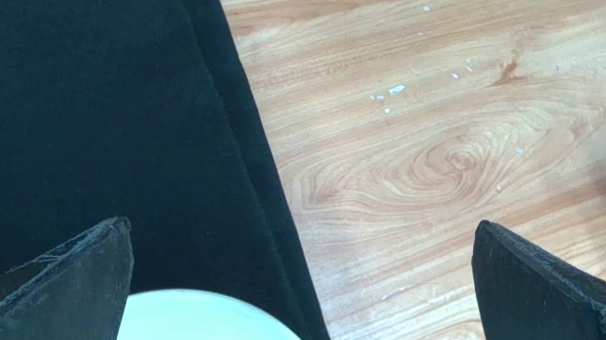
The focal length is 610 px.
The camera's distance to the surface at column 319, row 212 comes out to 283 mm.
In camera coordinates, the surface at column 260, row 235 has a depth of 255 mm.
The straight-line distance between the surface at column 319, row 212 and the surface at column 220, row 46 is 88 mm.
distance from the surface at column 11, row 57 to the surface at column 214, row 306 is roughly 132 mm
